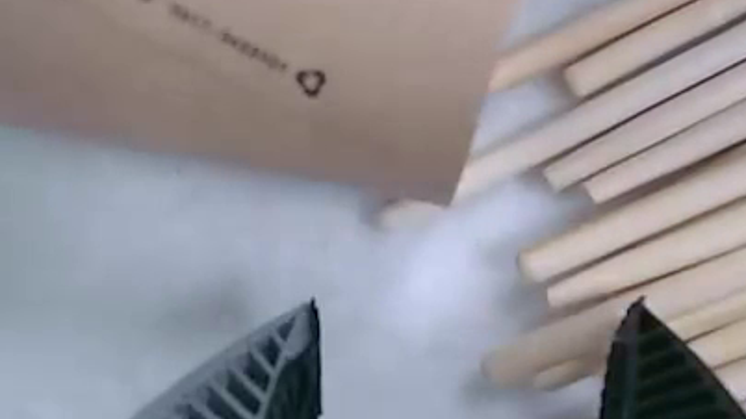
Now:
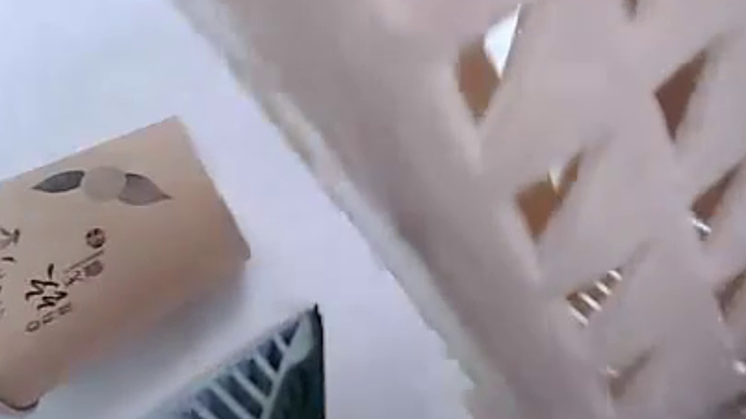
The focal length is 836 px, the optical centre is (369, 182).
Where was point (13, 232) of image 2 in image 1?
out of view
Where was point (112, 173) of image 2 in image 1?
out of view
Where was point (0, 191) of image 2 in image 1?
out of view
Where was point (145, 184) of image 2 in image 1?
out of view
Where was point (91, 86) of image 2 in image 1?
out of view
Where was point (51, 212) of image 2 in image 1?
out of view
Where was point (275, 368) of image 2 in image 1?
on the gripper
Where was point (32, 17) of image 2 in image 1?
out of view
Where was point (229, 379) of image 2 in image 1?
on the gripper
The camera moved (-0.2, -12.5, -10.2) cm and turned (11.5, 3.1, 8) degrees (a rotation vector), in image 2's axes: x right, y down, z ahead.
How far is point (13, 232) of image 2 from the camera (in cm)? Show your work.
Match in image 1: out of view, so can't triangulate
Depth ~ 24.1 cm
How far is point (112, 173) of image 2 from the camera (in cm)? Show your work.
Match in image 1: out of view, so can't triangulate
Depth ~ 25.2 cm
